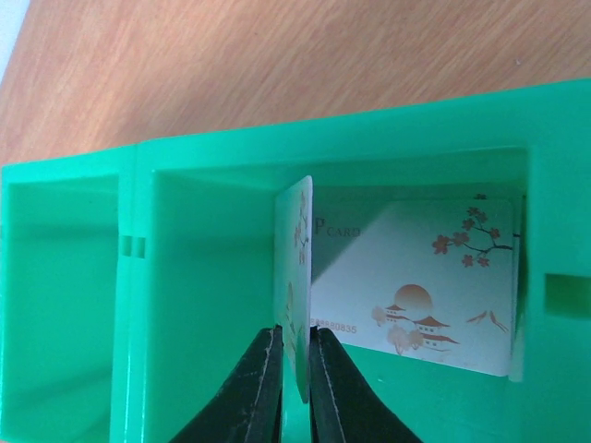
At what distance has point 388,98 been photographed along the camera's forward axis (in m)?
0.150

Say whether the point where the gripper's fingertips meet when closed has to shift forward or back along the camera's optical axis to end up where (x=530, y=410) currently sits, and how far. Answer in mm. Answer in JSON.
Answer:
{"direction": "back", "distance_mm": 36}

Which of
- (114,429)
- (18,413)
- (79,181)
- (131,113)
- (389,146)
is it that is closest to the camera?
(389,146)

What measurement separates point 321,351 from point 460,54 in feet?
0.394

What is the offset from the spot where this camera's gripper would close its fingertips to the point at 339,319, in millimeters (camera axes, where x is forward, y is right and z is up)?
(42, 17, -4)

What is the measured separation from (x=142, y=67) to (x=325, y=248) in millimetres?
194

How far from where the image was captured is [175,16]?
22.8cm

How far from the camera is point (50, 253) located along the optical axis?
195 mm

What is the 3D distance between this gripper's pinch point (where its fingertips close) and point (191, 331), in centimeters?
4.6

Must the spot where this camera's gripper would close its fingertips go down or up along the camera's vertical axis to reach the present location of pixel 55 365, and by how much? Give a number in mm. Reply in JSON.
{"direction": "down", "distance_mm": 48}

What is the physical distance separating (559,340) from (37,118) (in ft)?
1.372

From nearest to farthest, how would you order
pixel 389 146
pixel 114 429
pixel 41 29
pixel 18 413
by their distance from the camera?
pixel 389 146 → pixel 114 429 → pixel 18 413 → pixel 41 29

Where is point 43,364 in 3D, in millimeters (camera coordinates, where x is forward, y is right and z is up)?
(194, -135, -79)

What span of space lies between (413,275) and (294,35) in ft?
0.421

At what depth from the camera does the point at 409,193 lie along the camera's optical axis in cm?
12.4

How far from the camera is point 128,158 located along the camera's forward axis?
0.120 m

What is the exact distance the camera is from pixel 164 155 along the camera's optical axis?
0.358 feet

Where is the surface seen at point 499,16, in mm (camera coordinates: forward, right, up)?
(128, 73, 72)

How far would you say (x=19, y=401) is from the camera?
0.186m

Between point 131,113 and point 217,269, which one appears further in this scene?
point 131,113

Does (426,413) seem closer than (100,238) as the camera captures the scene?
Yes

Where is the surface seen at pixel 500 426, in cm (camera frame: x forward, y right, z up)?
(12.3, 7.1, -7.1)

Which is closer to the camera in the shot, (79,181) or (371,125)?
(371,125)

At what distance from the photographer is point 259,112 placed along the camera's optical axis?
18.8 cm

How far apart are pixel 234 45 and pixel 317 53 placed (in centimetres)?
5.6

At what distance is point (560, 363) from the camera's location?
0.186 ft

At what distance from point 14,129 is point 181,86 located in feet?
0.871
